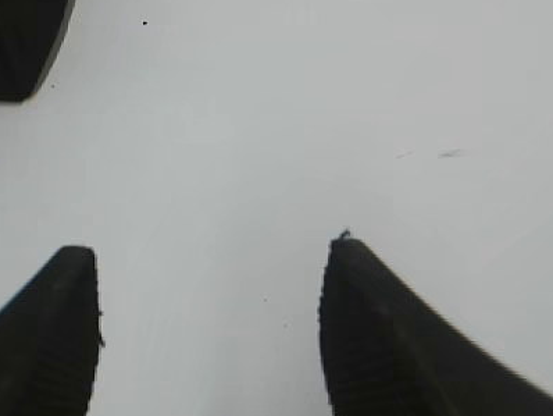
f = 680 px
I'm trying to figure out if the spot at pixel x=88, y=103 or the spot at pixel x=445, y=309 is closer to the camera. Which? Answer in a sentence. Checking the spot at pixel x=88, y=103 against the spot at pixel x=445, y=309, the one with less depth is the spot at pixel x=445, y=309.
Camera-to-spot at pixel x=114, y=285 range in mm? Answer in a sentence. The estimated depth of the spot at pixel x=114, y=285 from the camera is 352 millimeters.
How far is the spot at pixel x=88, y=103 located from the spot at pixel x=445, y=309 in mm? Answer in a sentence. In the real scene, the spot at pixel x=88, y=103 and the spot at pixel x=445, y=309 are separated by 237 millimeters, point to point.
What is the distance between the camera and the spot at pixel x=184, y=149 in mm? Answer in a sentence. The camera is separated from the spot at pixel x=184, y=149 by 397 millimeters.
How far is the spot at pixel x=259, y=245 from where the picture was taken in mm? Answer in a sentence. The depth of the spot at pixel x=259, y=245 is 368 millimeters.
For this image, determine the depth of the spot at pixel x=79, y=221. Report lengths in mm. Answer in a sentence. The distance between the lens and the spot at pixel x=79, y=221 is 370 millimeters.
